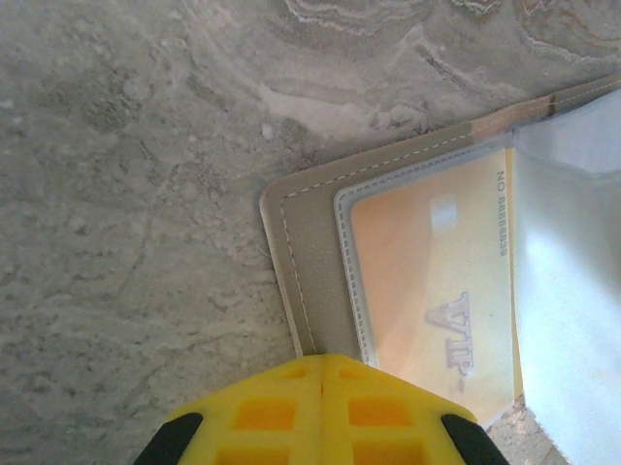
In order to align with the yellow-orange credit card at pixel column 417, row 281, should the arm translate left or right?
Right.
Does the TCP fall short of the yellow-orange credit card at pixel column 417, row 281 after 4cm along its heading?
No.
